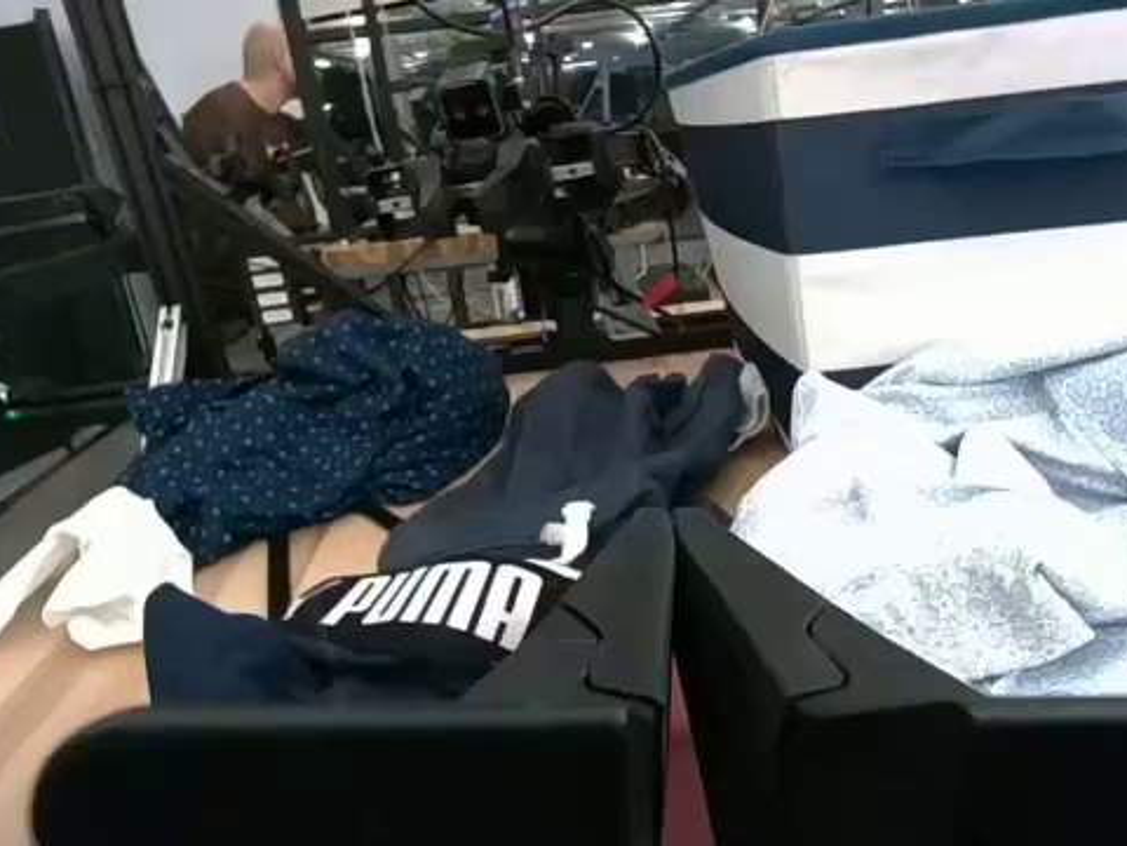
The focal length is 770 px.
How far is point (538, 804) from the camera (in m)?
0.036
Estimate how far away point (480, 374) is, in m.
0.584
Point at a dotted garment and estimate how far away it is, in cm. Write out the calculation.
Position in the image: (341, 435)
Edges: (123, 482), (499, 372)
Size in pixels = sqrt((499 - 123)^2 + (482 - 372)^2) = 392 px
Actual size: about 27.3 cm
Distance = focal length * actual size / size in pixels = 770 * 27.3 / 392 = 53.6 cm
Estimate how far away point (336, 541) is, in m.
0.477
